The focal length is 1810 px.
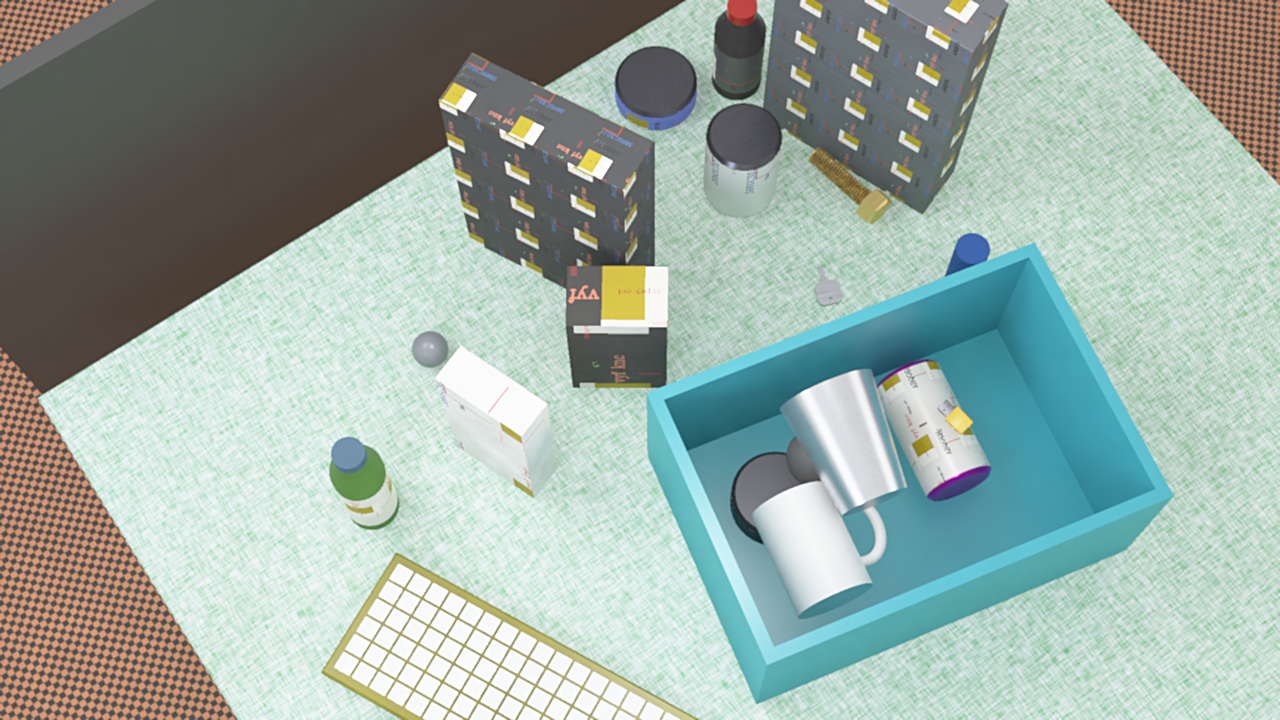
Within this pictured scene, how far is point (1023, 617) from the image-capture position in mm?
1677

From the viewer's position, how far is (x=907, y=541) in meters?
1.702

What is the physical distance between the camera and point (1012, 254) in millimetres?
1628

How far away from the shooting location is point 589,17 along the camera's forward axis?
205.9cm

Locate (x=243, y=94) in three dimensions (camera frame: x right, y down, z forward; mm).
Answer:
(-387, -259, 1762)

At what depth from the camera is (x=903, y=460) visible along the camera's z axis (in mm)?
1732

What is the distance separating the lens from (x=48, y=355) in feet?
6.327

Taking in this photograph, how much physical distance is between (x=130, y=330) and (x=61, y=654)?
2.441 feet

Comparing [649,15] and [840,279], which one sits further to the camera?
[649,15]

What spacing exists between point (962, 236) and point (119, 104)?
0.801m

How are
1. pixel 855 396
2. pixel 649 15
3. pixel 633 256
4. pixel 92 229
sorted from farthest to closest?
pixel 649 15 → pixel 92 229 → pixel 633 256 → pixel 855 396

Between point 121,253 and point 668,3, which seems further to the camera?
point 668,3

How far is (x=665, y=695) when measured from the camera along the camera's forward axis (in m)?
1.653

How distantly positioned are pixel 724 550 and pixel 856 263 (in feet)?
1.349

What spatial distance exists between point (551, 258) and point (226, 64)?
357 millimetres

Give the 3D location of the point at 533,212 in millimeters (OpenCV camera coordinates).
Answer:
(-99, -137, 1674)

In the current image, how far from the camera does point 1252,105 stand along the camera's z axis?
2.842 meters
